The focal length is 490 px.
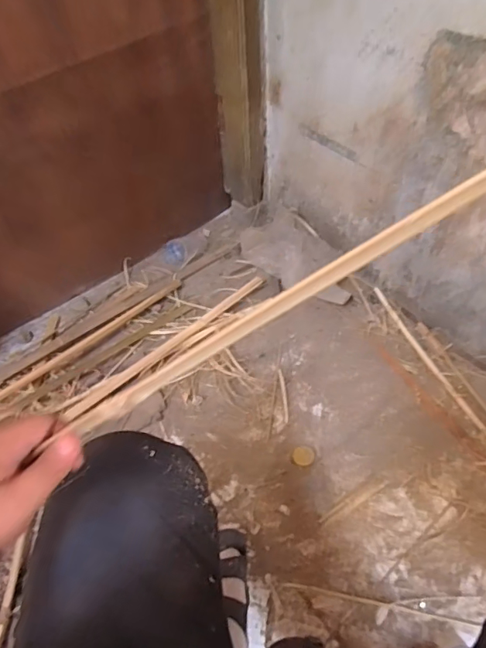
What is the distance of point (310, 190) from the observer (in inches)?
45.71

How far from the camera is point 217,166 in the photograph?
125.3 cm

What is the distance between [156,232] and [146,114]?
0.923 feet

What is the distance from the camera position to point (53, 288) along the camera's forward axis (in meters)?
1.143

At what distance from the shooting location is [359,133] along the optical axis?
0.956 m

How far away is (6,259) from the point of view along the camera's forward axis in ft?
3.361

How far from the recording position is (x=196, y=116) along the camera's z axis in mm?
1113

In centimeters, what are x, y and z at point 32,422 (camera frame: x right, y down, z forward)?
(-15.5, 7.3, 36.0)

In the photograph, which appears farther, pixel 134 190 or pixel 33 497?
pixel 134 190

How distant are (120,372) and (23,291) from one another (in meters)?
0.302

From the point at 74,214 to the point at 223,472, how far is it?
2.053 feet

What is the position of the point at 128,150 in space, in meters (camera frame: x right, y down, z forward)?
(-0.246, -0.374, 1.051)

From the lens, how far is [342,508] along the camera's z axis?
33.35 inches

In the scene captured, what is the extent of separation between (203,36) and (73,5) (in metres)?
0.273

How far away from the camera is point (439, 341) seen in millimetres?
1043

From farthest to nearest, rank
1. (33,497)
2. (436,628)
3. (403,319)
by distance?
(403,319)
(436,628)
(33,497)

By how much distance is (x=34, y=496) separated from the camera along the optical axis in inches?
13.22

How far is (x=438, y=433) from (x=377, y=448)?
123 millimetres

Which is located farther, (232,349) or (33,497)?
(232,349)

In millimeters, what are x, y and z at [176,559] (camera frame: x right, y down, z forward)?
(-62, 220, 455)

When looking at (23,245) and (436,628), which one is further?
(23,245)

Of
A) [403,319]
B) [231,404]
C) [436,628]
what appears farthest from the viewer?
[403,319]

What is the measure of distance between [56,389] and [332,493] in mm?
575
